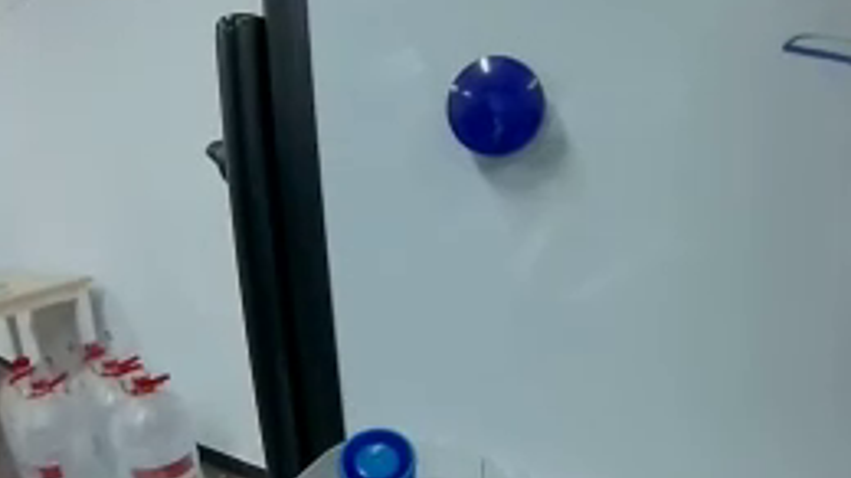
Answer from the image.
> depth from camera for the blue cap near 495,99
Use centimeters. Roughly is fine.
14 cm
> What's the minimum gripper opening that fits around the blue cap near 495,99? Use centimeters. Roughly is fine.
3 cm
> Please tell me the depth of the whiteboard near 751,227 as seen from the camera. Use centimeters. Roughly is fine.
11 cm
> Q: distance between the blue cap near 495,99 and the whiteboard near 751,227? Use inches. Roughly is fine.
3 in
